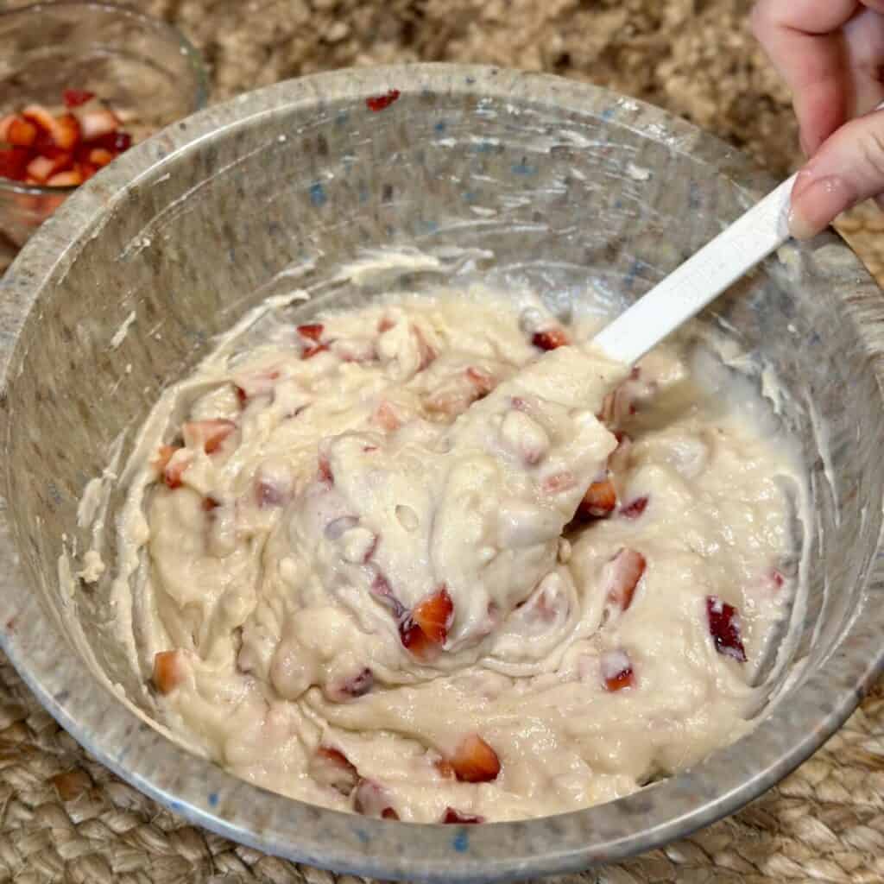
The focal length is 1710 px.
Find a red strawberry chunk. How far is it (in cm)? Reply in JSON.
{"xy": [428, 623], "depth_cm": 50.7}
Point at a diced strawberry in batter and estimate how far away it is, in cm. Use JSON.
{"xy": [625, 577], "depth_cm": 53.4}
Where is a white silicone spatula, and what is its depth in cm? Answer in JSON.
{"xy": [699, 278], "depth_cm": 54.6}
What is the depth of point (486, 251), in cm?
63.3
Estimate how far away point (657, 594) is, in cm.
53.0
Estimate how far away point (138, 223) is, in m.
0.56
